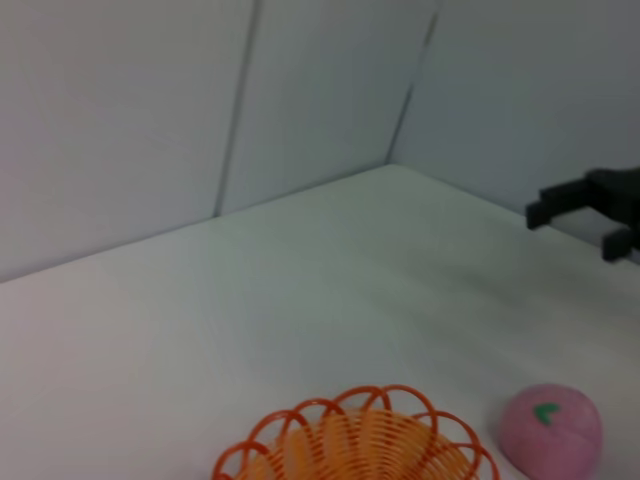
Point (235, 150) appears at a camera distance of five hundred eighty-five millimetres.
Ranking point (43, 223) and point (523, 145) by depth, the farther comes out as point (523, 145).
distance from point (441, 176) to point (523, 145) is roughly one hundred twenty-one millimetres
Between point (148, 71) and point (510, 118), the greater distance from the camera belongs to point (510, 118).
